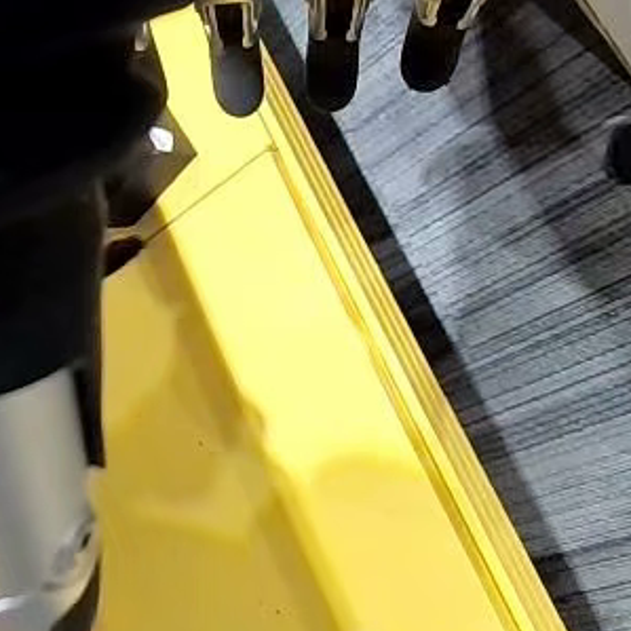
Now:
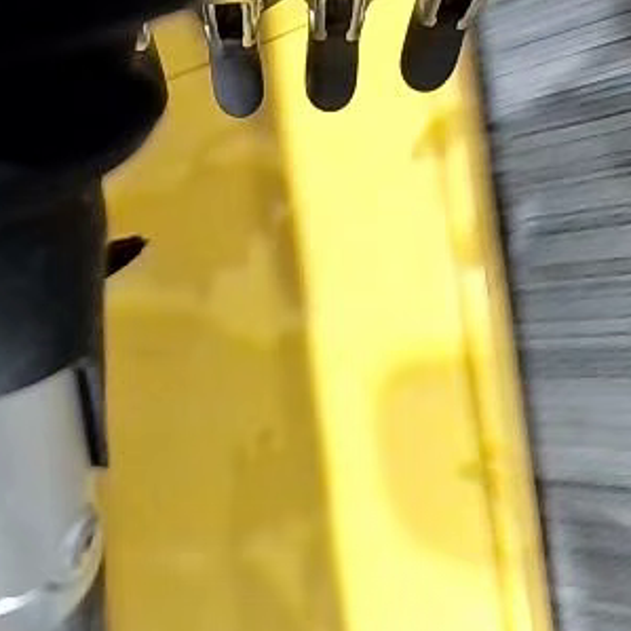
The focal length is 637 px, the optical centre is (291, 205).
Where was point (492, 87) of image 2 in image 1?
[378, 196]
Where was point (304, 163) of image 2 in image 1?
[224, 330]
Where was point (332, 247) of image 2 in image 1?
[273, 403]
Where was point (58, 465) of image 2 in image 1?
on the gripper
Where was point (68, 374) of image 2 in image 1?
on the gripper
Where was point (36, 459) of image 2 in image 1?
on the gripper
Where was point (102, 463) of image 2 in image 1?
on the gripper
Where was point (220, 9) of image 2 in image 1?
on the gripper
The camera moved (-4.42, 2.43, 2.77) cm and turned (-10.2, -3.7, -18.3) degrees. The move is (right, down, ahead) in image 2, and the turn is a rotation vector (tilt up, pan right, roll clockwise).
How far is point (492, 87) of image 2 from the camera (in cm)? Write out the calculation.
In image 1: (378, 196)
Lens distortion: small
With the camera's turn undone = (378, 196) rotated by (10.2, 3.7, 18.3) degrees = (438, 118)
Disparity in x = 438 - 492 = -54 px
Pixels from centre = 438 - 291 = 147 px
Depth = (focal length * move right - pixels from centre * move ahead) / disparity = (637 * (-4.42) - 147 * 2.77) / (-54) = (-2815.54 - 407.19) / (-54) = -3222.73 / (-54) = 59.7 cm
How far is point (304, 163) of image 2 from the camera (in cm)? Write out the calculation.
In image 1: (224, 330)
Lens distortion: small
With the camera's turn undone = (224, 330) rotated by (10.2, 3.7, 18.3) degrees = (248, 196)
Disparity in x = 248 - 304 = -56 px
Pixels from centre = 248 - 291 = -43 px
Depth = (focal length * move right - pixels from centre * move ahead) / disparity = (637 * (-4.42) - (-43) * 2.77) / (-56) = (-2815.54 - (-119.11)) / (-56) = -2696.43 / (-56) = 48.2 cm
